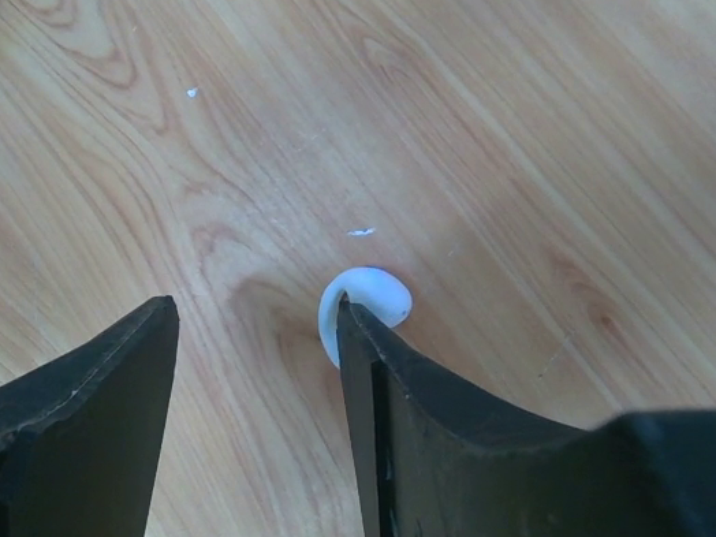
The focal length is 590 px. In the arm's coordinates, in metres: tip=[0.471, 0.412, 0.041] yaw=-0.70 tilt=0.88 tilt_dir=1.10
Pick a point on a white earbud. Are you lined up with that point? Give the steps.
White earbud: at (372, 286)
Going straight down, the gripper lands at: (282, 302)
Gap right in the picture ≈ 0.027 m
Gap up in the picture ≈ 0.006 m
Picture right, in the arm's axes = (cos(yaw), sin(yaw)) = (cos(-0.70), sin(-0.70)) = (0.765, -0.644)
Picture up, in the arm's axes = (-sin(yaw), cos(yaw)) = (0.644, 0.765)
Move = gap right * picture right + gap up * picture up = 0.027 * (0.765, -0.644) + 0.006 * (0.644, 0.765) = (0.025, -0.013) m
New position = tip + move = (0.471, 0.412) + (0.025, -0.013) = (0.496, 0.399) m
Distance to move = sqrt(0.025^2 + (-0.013)^2) = 0.028 m
Lined up (within 0.02 m)? 0.028 >= 0.02, so no
